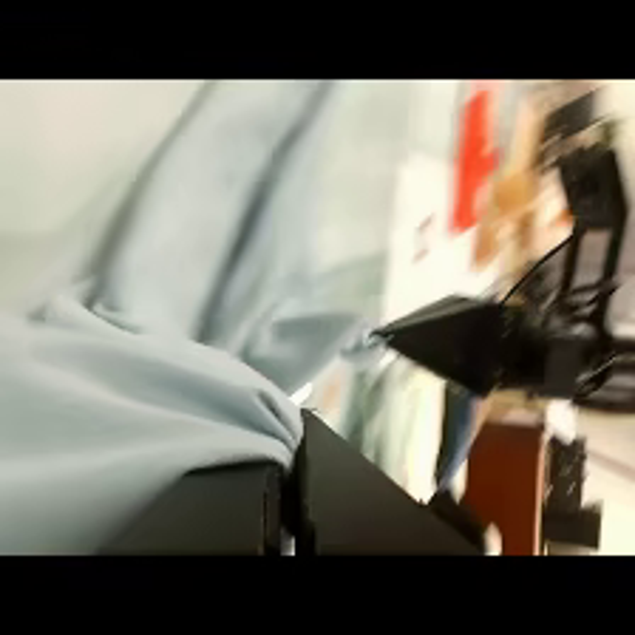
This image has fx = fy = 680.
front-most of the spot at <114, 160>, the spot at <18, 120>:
The spot at <18, 120>.
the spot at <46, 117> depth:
29.3 centimeters.
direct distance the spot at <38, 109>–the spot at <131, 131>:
6.0 centimeters.
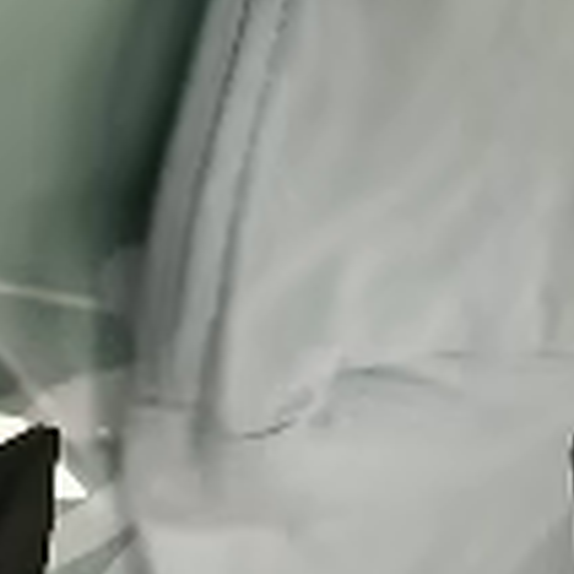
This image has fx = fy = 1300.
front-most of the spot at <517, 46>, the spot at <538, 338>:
The spot at <517, 46>.
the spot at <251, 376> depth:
21.1 centimeters.
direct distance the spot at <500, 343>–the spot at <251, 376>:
7.0 centimeters.
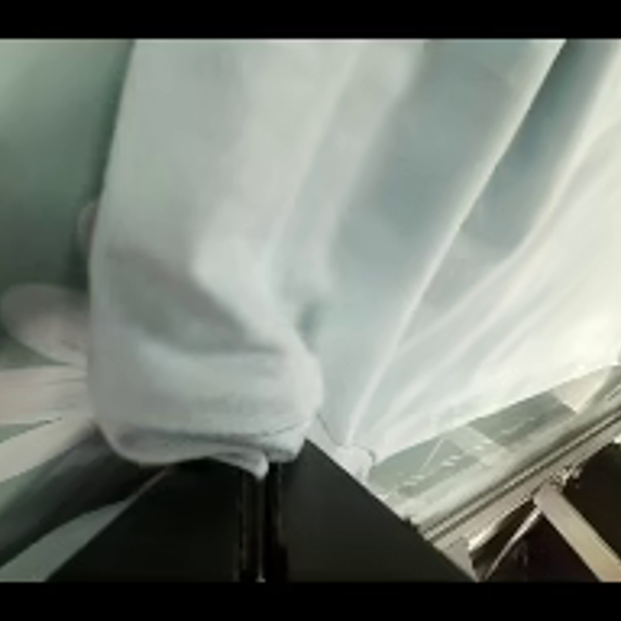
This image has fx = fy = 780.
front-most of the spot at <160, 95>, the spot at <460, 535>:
The spot at <160, 95>.
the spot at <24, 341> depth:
14.2 centimeters.
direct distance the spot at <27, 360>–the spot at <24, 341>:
0.6 centimeters.
